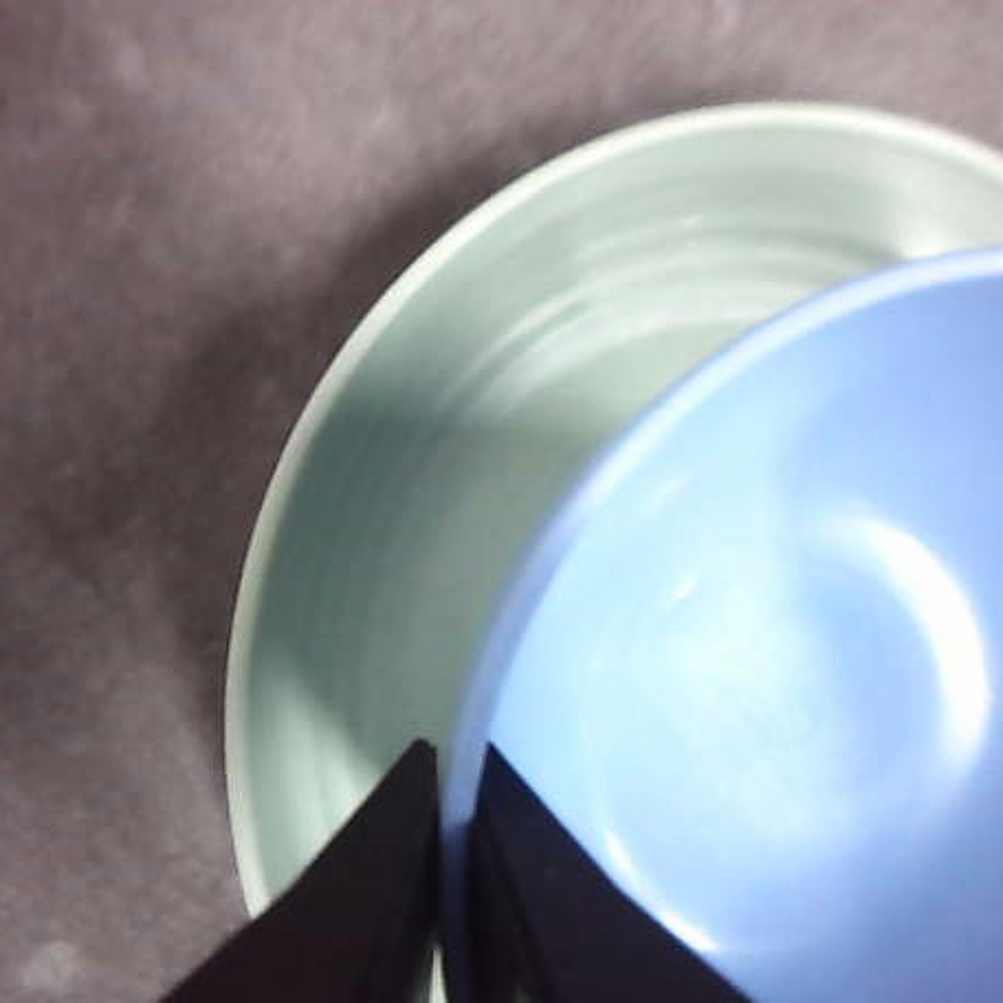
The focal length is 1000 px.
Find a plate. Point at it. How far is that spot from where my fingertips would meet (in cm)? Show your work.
Where the fingertips would meet: pixel (462, 769), depth ~ 12.3 cm
Plate: pixel (394, 465), depth ~ 16.4 cm
Ahead = object depth - fingertip depth = 16.4 - 12.3 = 4.1 cm
Right of the fingertips ~ -1.1 cm
Down from the fingertips ~ -4.0 cm
Total distance = sqrt(ahead**2 + right**2 + down**2) = sqrt(4.1**2 + (-1.1)**2 + (-4.0)**2) = 5.8 cm
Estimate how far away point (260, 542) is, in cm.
14.6
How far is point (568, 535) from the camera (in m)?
0.10
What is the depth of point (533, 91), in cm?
18.6
